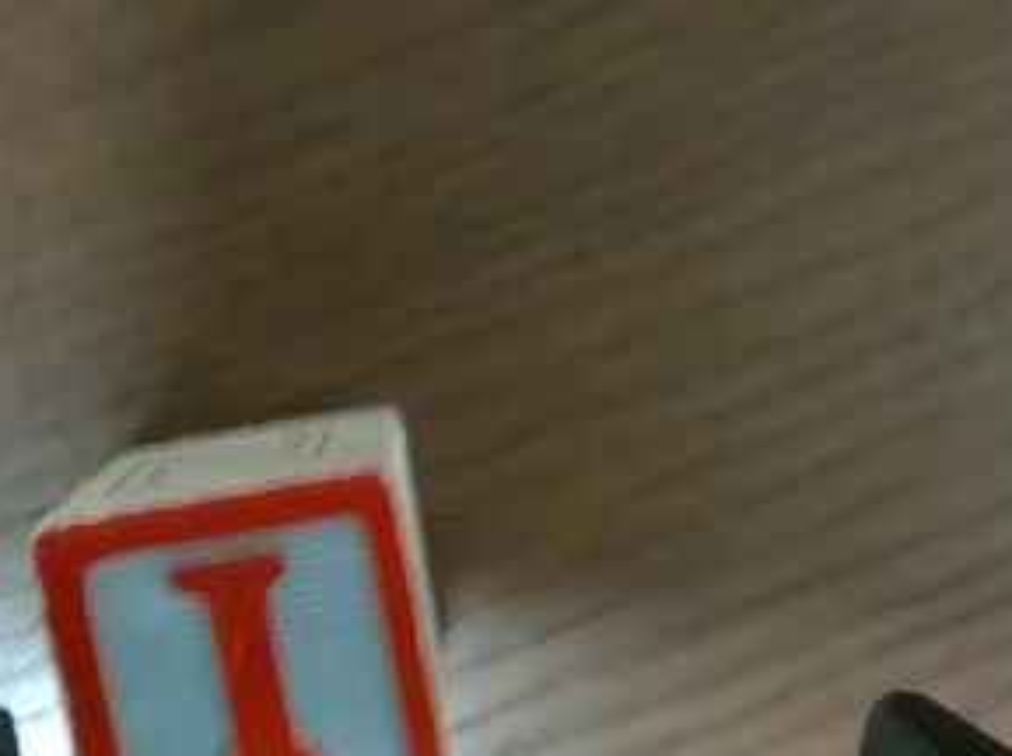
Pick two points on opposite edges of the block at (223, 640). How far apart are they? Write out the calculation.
Real span ≈ 3.0 cm
Edge pixels: (61, 668), (430, 606)
Span in pixels = √((430 - 61)² + (668 - 606)²) = 374 px
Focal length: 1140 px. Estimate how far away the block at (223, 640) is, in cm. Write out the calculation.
Distance from the camera = focal length × real span / span in pixels = 1140 × 3.0 / 374 = 9.1 cm
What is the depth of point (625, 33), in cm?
11.5
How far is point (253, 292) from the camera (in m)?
0.117
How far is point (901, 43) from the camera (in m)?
0.115
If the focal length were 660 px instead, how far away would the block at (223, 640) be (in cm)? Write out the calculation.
Distance from the camera = focal length × real span / span in pixels = 660 × 3.0 / 374 = 5.3 cm
